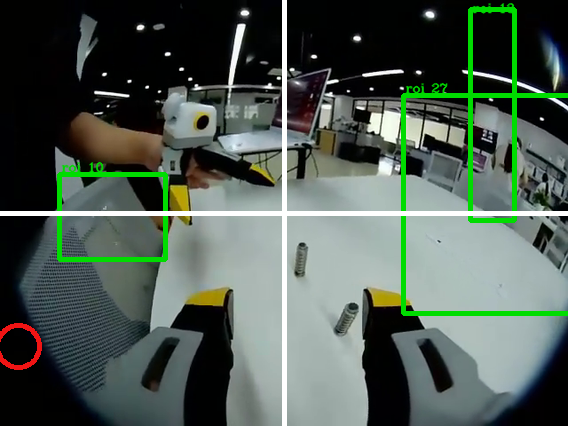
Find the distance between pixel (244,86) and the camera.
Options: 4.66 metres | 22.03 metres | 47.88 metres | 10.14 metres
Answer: 4.66 metres
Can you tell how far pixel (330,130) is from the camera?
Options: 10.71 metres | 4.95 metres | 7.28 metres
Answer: 4.95 metres
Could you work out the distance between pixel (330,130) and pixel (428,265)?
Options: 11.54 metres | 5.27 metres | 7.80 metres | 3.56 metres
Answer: 5.27 metres
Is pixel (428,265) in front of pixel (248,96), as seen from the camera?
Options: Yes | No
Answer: Yes
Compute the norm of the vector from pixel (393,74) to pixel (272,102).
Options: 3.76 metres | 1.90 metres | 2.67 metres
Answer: 3.76 metres
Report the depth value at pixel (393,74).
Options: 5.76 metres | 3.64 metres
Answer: 3.64 metres
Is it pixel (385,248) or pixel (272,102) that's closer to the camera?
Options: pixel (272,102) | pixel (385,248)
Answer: pixel (385,248)
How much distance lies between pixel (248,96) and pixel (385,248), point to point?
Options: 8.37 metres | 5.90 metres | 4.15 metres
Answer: 5.90 metres
